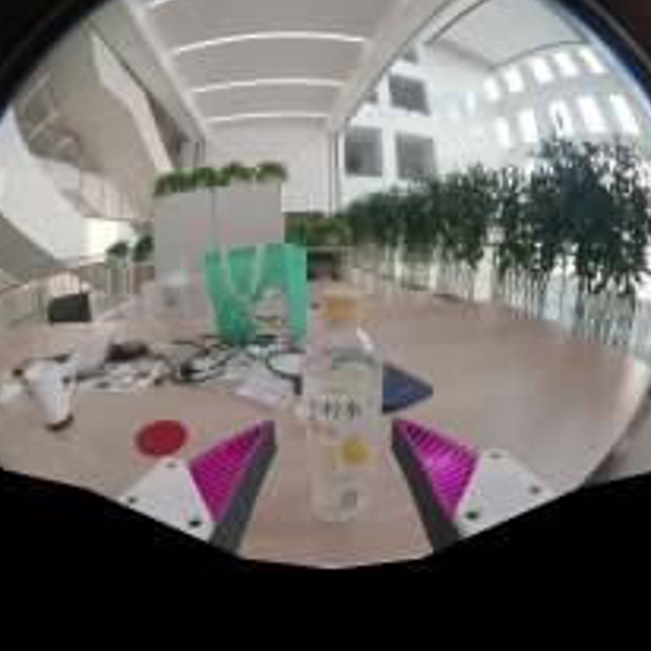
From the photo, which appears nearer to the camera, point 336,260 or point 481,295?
point 481,295

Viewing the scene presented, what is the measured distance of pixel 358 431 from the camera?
0.19 m

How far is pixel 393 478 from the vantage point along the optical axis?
0.907 feet

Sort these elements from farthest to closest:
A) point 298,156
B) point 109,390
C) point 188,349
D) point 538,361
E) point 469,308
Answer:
point 298,156 → point 469,308 → point 188,349 → point 538,361 → point 109,390

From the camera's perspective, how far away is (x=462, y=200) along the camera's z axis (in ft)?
7.84

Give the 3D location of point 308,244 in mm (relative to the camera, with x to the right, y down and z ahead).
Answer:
(-201, -915, 3055)

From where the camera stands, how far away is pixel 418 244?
355.0 cm

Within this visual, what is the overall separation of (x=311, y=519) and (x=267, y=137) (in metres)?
8.99

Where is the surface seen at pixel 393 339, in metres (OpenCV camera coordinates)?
(0.182, 0.039, 0.728)

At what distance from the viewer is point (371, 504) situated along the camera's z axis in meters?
0.24

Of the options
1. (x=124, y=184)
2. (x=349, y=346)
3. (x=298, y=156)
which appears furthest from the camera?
(x=298, y=156)

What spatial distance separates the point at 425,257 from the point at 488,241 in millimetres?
1191

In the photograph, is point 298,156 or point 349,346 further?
point 298,156

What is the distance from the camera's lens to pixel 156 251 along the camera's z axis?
2.71 meters

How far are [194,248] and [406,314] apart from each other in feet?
8.80

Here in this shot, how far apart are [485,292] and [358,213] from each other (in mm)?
3174

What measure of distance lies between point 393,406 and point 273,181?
304.6cm

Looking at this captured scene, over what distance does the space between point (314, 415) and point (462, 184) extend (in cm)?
298.6

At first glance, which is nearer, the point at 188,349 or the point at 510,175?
the point at 188,349

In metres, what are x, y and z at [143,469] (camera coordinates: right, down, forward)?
(-0.239, 0.190, 0.262)

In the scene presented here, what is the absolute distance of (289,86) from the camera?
17.086ft

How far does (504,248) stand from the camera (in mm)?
2112

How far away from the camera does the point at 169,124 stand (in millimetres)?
5353
